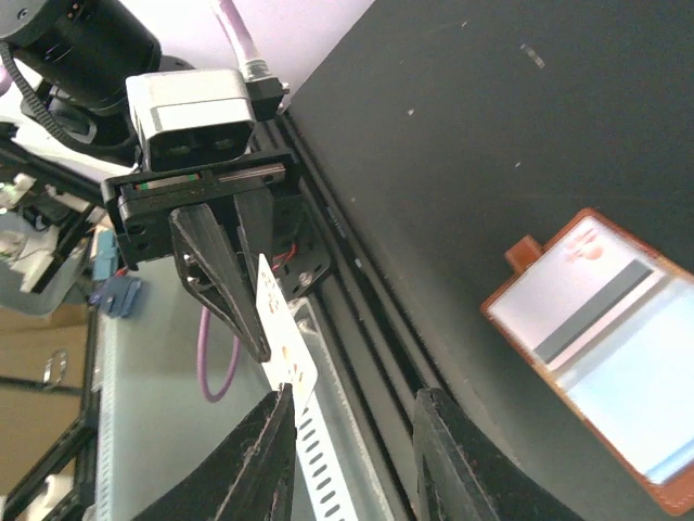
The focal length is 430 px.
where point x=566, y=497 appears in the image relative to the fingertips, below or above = below
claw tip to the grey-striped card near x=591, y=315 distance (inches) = 9
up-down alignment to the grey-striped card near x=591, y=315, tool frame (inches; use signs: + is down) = 3
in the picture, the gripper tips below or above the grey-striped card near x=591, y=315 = below
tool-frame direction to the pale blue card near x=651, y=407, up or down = down
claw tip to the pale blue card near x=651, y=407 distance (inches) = 9
